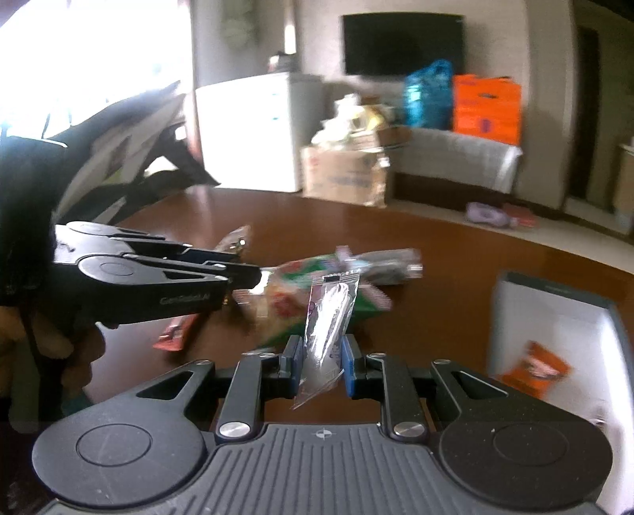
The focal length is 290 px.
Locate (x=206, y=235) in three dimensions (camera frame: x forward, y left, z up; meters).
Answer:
(0.518, 0.216, 0.066)

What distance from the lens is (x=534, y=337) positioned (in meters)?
0.260

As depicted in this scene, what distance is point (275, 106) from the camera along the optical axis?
5.845ft

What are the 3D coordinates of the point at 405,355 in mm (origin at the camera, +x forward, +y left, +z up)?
(274, -82, -84)

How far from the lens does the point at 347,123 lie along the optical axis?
159.7 centimetres

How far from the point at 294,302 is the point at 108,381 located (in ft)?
0.734

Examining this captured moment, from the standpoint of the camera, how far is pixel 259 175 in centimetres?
214.8

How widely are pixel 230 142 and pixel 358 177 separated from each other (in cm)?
115.8

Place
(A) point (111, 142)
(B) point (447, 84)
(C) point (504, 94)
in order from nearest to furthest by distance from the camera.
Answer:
(A) point (111, 142), (C) point (504, 94), (B) point (447, 84)

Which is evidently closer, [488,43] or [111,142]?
[111,142]

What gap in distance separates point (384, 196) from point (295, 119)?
86.7cm

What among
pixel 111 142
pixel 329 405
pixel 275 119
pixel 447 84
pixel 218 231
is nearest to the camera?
pixel 329 405

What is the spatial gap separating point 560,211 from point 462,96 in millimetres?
1219

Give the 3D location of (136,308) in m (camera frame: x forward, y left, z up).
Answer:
(0.121, 0.090, -0.018)

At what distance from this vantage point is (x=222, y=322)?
1.042ft

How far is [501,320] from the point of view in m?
0.283

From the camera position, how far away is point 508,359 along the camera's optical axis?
24.1 cm

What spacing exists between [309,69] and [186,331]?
2.614 meters

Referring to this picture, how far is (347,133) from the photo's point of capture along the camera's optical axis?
5.261 ft

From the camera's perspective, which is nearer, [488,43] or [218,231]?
[218,231]

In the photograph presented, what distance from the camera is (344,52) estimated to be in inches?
73.73

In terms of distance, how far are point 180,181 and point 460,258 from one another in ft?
4.545

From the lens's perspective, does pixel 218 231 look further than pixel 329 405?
Yes
